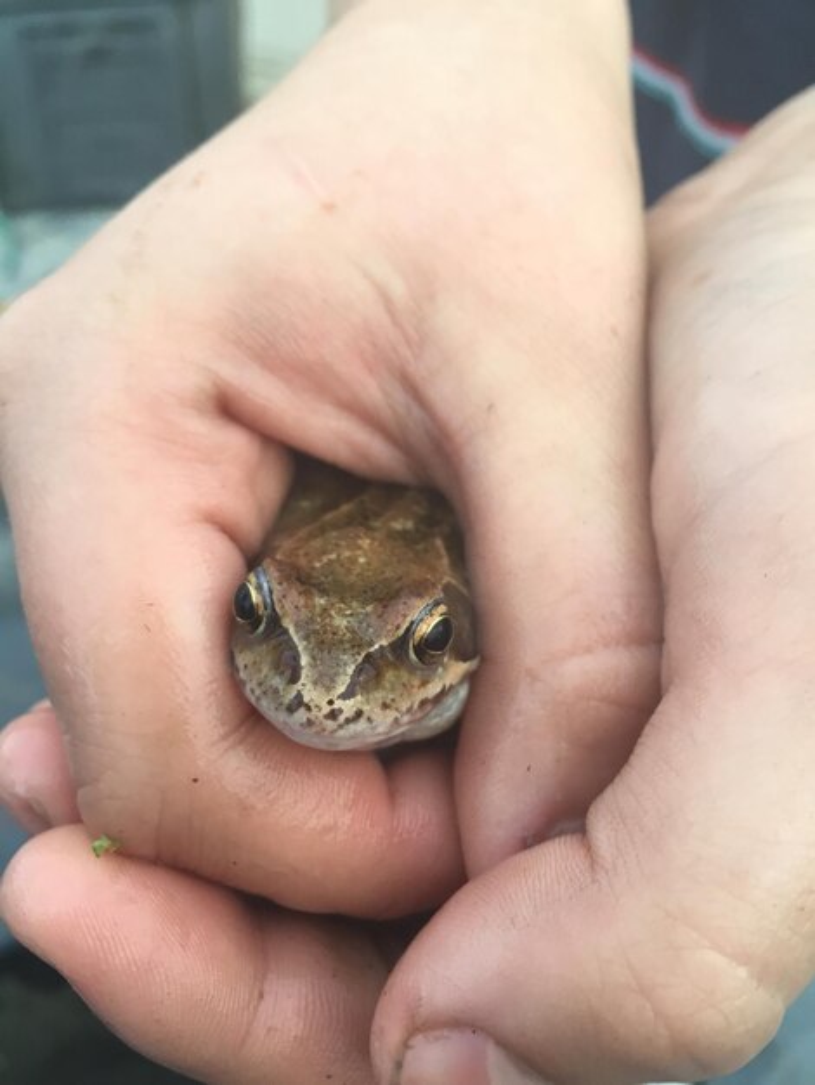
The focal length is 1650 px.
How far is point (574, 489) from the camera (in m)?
0.147
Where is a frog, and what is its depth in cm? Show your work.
Position in the image: (356, 614)
Edge pixels: (352, 749), (359, 479)
Span in pixels = √((359 − 352)² + (749 − 479)²) = 270 px
Real span ≈ 2.6 cm
Depth = focal length × real span ÷ span in pixels = 1650 × 2.6 ÷ 270 = 15.9 cm
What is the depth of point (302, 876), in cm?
15.3
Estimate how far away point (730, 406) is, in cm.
13.8
